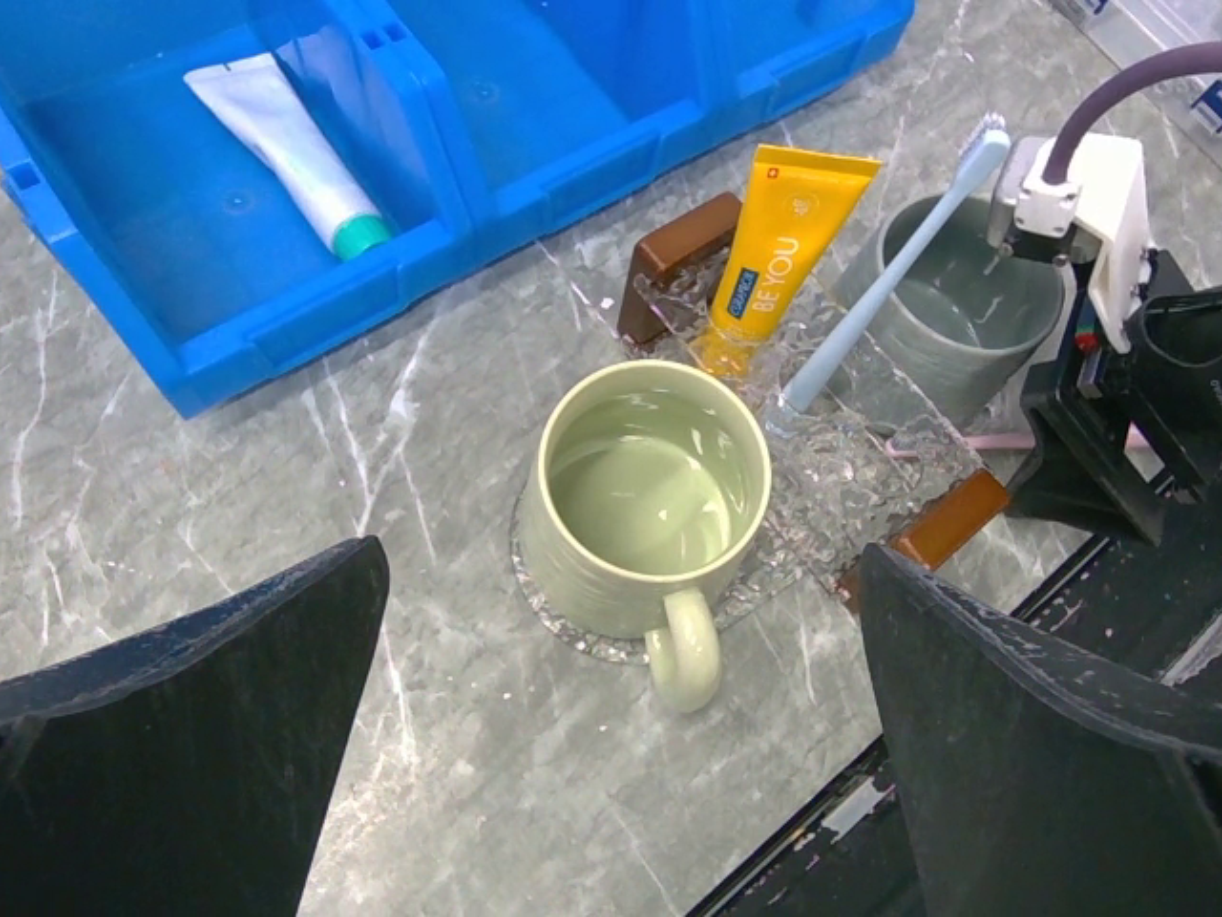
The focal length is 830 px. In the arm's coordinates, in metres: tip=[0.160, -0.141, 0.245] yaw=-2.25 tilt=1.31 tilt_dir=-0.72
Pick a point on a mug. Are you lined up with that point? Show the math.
Mug: at (652, 469)
Going straight down, the gripper lands at: (552, 720)
Error right in the picture ≈ 0.039 m
Error up in the picture ≈ 0.117 m
Picture right, in the arm's axes = (cos(yaw), sin(yaw)) = (cos(-2.25), sin(-2.25)) = (-0.628, -0.778)
Picture up, in the arm's axes = (-sin(yaw), cos(yaw)) = (0.778, -0.628)
Move = error right × picture right + error up × picture up = 0.039 × (-0.628, -0.778) + 0.117 × (0.778, -0.628) = (0.067, -0.104) m
Target = tip + move = (0.160, -0.141) + (0.067, -0.104) = (0.227, -0.245) m
Length of the move = √(0.067² + (-0.104)²) = 0.124 m
Lined up (within 0.02 m)? 0.124 ≥ 0.02, so no
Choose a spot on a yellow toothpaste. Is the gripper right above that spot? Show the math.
Yellow toothpaste: at (804, 190)
Going straight down, the gripper lands at: (552, 720)
Error right in the picture ≈ 0.073 m
Error up in the picture ≈ 0.172 m
Picture right, in the arm's axes = (cos(yaw), sin(yaw)) = (cos(-2.25), sin(-2.25)) = (-0.628, -0.778)
Picture up, in the arm's axes = (-sin(yaw), cos(yaw)) = (0.778, -0.628)
Move = error right × picture right + error up × picture up = 0.073 × (-0.628, -0.778) + 0.172 × (0.778, -0.628) = (0.088, -0.165) m
Target = tip + move = (0.160, -0.141) + (0.088, -0.165) = (0.248, -0.306) m
Length of the move = √(0.088² + (-0.165)²) = 0.187 m
Lined up (within 0.02 m)? 0.187 ≥ 0.02, so no
